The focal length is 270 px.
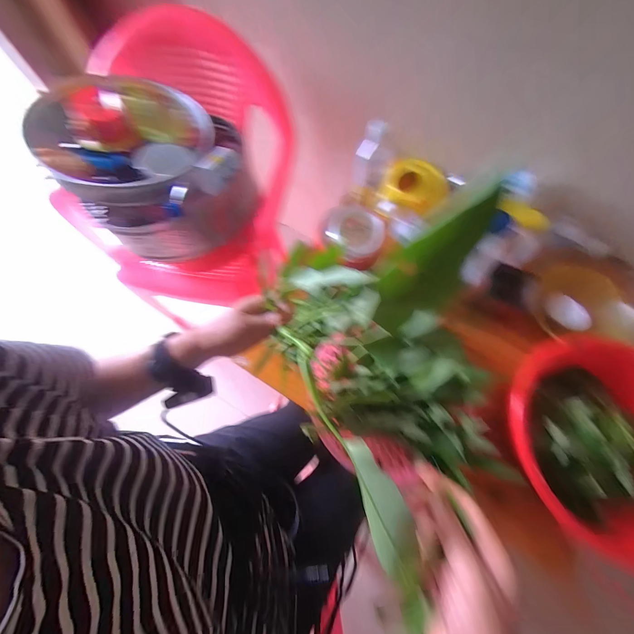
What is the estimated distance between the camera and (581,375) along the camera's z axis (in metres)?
0.447

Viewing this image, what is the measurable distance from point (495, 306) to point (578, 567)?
1592 millimetres

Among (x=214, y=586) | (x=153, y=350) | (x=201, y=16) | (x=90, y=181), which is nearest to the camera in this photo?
(x=214, y=586)

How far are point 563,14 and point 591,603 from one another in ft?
6.733

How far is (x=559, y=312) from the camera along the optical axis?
0.522m

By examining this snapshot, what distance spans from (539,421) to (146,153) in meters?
0.905

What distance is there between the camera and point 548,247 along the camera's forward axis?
543 millimetres

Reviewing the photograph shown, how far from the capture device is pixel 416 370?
1.429 ft

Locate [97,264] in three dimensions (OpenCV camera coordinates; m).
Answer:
(-0.602, -0.144, 0.730)

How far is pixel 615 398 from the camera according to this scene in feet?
1.406

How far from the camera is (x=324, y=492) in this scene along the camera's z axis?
1.682 feet

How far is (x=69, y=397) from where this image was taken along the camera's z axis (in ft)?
0.874

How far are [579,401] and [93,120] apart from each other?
3.413ft

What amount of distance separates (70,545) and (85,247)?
0.791 metres

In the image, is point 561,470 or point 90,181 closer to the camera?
point 561,470

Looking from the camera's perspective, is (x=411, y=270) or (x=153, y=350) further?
(x=153, y=350)

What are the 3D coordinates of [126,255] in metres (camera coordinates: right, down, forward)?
(-0.539, -0.174, 0.753)

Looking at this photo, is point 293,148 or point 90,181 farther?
point 293,148

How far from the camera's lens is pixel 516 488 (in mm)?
456

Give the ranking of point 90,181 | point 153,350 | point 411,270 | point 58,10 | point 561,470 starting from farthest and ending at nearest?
1. point 58,10
2. point 90,181
3. point 561,470
4. point 153,350
5. point 411,270

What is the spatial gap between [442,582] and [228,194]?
66.6 centimetres

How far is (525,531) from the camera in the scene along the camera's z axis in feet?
1.416

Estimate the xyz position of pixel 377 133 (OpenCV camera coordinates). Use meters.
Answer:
(0.108, -0.325, 0.472)
